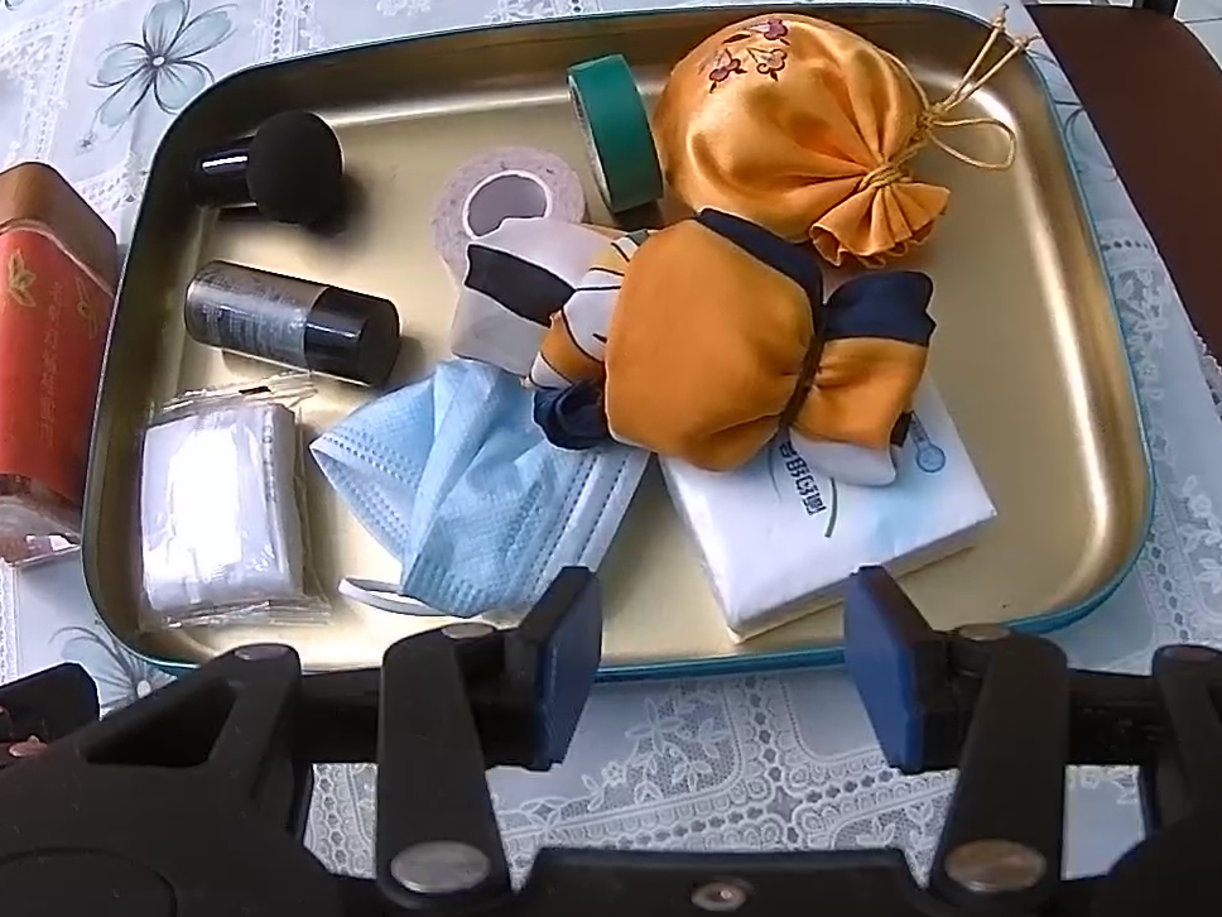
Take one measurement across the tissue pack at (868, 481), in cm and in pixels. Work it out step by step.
Physical size: about 7.6 cm
Endpoints: (695, 551), (962, 444)
Apparent size = sqrt((962 - 695)^2 + (551 - 444)^2) = 288 px
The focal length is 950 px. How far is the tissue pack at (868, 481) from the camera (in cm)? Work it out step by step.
Distance from the camera = focal length * physical size / apparent size = 950 * 7.6 / 288 = 25.1 cm
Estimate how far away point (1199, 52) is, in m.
0.76
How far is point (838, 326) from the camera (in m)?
0.23
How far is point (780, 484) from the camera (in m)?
0.24
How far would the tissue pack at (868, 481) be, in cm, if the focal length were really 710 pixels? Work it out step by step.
Distance from the camera = focal length * physical size / apparent size = 710 * 7.6 / 288 = 18.7 cm
